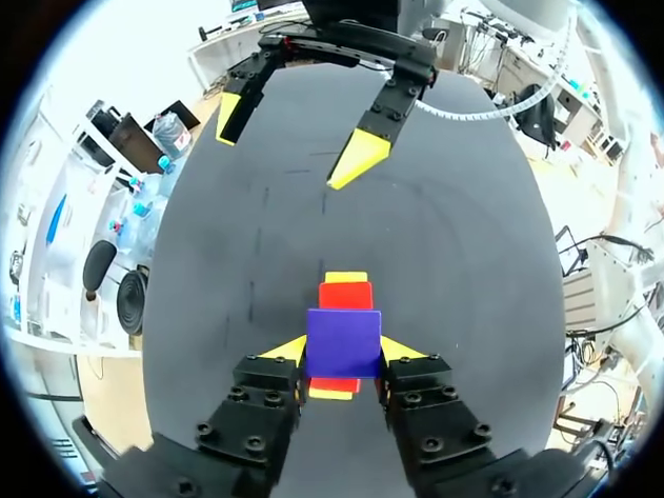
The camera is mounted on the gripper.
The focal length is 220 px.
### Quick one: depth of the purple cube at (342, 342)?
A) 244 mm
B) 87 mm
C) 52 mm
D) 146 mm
B)

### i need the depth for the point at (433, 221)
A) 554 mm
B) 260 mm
B)

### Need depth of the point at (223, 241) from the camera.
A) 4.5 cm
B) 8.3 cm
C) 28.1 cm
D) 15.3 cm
C)

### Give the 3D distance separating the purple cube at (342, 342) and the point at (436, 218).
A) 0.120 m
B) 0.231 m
B)

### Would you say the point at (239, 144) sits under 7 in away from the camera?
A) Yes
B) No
B)

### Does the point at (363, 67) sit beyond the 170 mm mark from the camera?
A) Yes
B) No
A)

